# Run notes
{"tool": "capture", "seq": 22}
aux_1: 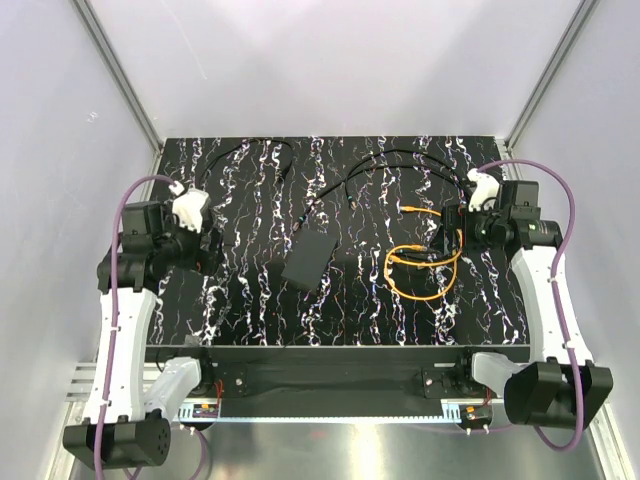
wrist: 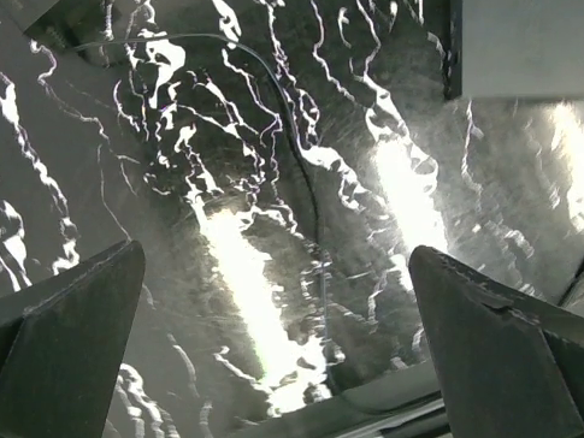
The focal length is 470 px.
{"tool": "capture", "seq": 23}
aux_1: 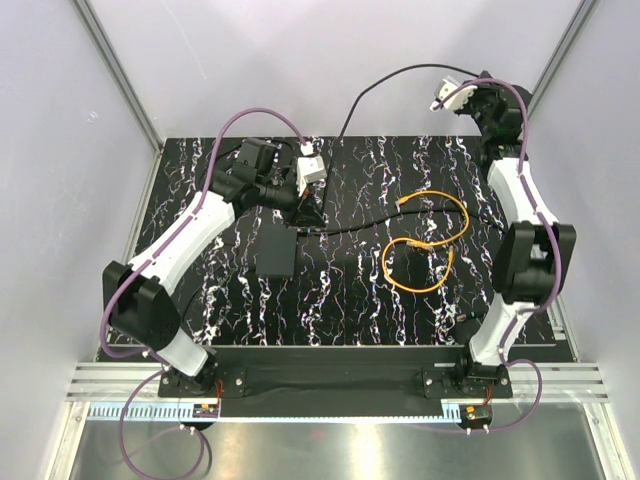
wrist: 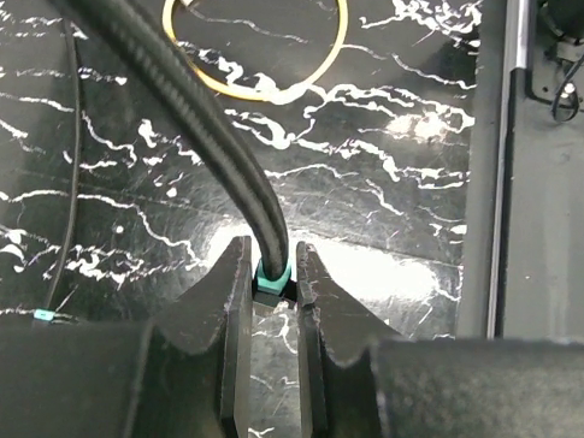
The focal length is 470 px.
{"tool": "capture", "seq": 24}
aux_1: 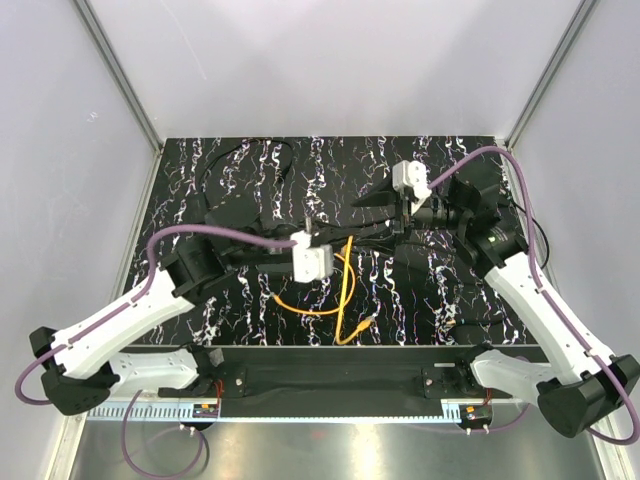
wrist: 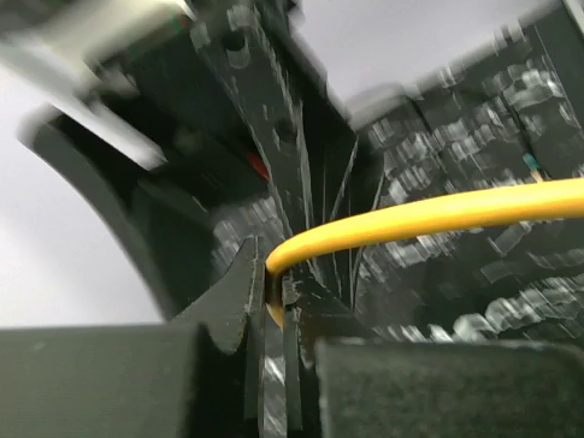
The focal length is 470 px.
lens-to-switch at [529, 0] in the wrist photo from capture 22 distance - 0.317 meters
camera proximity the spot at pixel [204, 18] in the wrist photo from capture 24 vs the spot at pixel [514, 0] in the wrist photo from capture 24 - The spot at pixel [204, 18] in the wrist photo from capture 24
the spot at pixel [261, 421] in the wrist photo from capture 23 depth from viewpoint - 0.360 meters
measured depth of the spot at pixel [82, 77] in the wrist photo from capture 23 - 0.370 meters
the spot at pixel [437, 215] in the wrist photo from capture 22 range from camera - 0.356 meters
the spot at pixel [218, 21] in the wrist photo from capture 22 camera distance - 0.342 meters
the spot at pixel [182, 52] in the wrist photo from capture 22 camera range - 0.344 meters
